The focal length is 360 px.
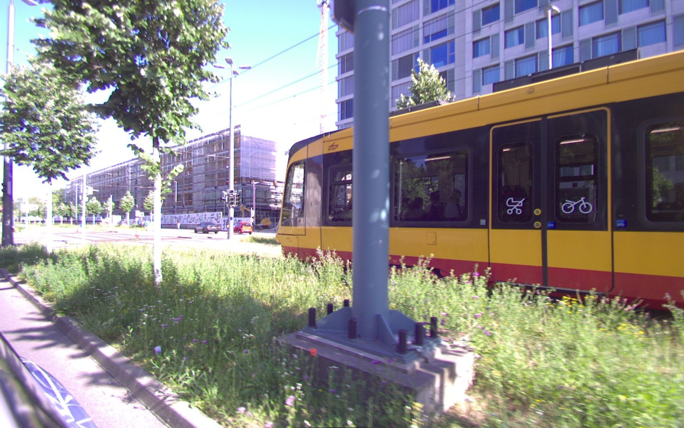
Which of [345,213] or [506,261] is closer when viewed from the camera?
[506,261]

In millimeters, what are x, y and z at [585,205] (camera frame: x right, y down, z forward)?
(3492, -103, 4991)

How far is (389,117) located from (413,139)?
3608 mm

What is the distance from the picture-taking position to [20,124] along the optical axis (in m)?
12.6

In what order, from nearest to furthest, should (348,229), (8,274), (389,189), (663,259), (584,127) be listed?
(389,189), (663,259), (584,127), (348,229), (8,274)

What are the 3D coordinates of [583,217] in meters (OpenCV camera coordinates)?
(3.30, 0.05, 4.77)

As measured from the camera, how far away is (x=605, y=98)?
4562 millimetres

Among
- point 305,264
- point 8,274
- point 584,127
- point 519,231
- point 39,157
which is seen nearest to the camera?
point 584,127

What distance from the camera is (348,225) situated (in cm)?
743

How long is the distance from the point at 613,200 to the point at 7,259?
51.5ft

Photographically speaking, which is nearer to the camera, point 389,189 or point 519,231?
point 389,189

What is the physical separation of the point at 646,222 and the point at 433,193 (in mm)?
2795

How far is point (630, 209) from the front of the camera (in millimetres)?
4409

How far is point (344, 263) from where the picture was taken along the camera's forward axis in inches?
274

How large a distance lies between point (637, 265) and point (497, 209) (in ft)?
5.64

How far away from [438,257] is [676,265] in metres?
2.95

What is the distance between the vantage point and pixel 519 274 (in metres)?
5.19

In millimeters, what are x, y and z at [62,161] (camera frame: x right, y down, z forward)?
(-10123, -1830, 13139)

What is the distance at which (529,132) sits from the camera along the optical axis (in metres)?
5.20

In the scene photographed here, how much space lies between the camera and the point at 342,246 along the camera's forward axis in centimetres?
754

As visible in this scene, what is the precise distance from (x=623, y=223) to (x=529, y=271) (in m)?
1.29

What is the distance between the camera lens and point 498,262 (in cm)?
539

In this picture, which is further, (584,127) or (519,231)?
(519,231)
